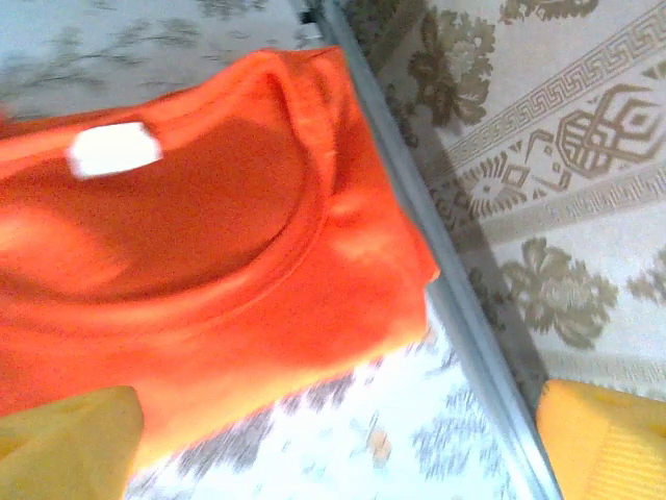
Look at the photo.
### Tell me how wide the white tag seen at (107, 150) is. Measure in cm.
1.7

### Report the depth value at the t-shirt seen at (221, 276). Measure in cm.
15.5

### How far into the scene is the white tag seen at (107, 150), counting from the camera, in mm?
144

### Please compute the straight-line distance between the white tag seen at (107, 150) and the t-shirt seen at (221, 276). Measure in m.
0.060

